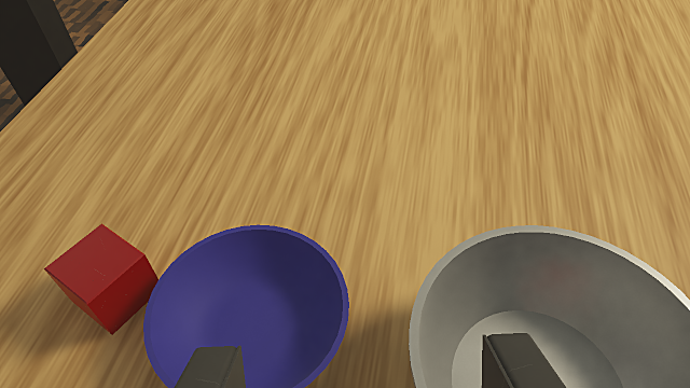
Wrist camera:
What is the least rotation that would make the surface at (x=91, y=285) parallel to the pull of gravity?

Approximately 90 deg

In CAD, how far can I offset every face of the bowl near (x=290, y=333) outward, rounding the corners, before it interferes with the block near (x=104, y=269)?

Approximately 1.1 cm

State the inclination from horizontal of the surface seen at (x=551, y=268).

Approximately 63 deg

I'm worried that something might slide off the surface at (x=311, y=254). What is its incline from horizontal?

Approximately 61 deg

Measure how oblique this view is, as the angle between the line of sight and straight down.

Approximately 41 deg

